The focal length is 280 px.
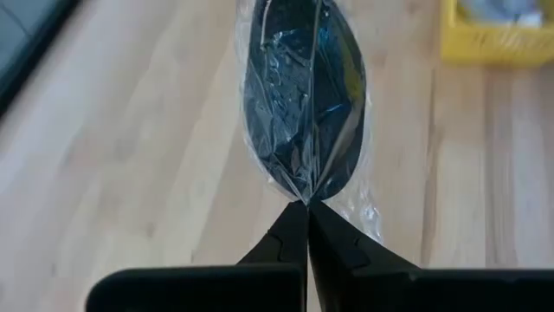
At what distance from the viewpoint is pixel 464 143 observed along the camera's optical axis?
0.25 meters

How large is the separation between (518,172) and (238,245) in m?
0.25

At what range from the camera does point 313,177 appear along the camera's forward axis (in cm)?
10.7

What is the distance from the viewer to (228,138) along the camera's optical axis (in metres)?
0.29

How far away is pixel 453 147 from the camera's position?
0.25 metres

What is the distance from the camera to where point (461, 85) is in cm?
27.6

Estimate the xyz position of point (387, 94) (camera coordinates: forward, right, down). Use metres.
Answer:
(0.283, 0.110, -0.065)

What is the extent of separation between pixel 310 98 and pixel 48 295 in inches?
11.81

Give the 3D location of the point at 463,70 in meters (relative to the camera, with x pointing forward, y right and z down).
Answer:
(0.282, 0.187, -0.090)

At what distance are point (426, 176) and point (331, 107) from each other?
17.6cm

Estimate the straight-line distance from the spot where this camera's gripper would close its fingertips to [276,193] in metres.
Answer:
0.15

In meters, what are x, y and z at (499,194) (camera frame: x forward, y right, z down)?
(0.233, 0.185, 0.030)

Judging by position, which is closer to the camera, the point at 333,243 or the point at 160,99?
the point at 333,243

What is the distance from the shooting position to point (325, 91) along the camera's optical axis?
0.373 feet

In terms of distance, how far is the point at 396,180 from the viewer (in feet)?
0.82

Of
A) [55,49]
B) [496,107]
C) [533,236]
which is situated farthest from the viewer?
[55,49]

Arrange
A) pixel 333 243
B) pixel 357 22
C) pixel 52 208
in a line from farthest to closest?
pixel 357 22
pixel 52 208
pixel 333 243

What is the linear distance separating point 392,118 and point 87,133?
1.086ft

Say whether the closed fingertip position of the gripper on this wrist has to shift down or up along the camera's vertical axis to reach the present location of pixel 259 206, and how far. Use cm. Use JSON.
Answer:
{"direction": "down", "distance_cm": 2.4}

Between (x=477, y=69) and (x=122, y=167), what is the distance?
14.87 inches

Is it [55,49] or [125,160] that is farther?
[55,49]

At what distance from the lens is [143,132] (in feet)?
1.00

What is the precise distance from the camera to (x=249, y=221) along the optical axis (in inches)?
9.95

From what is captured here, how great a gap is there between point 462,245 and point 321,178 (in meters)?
0.18

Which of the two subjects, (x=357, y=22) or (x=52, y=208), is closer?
(x=52, y=208)

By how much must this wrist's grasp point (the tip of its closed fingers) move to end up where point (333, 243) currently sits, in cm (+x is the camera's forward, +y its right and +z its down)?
(-4.0, 0.3, 0.2)

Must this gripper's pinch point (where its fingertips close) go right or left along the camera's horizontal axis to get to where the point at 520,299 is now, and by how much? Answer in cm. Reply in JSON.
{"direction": "right", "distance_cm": 2.1}
